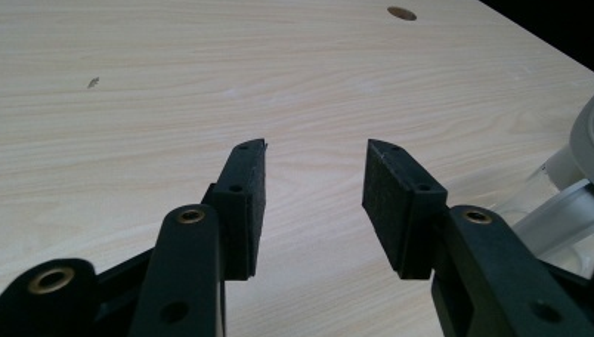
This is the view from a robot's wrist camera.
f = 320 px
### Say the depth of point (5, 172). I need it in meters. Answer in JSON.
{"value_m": 0.203}

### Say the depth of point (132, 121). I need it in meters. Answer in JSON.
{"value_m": 0.252}

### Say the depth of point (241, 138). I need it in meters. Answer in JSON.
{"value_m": 0.263}

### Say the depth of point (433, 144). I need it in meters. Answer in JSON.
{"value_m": 0.308}

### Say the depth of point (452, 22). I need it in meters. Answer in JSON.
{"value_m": 0.533}

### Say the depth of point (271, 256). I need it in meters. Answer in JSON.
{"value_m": 0.201}

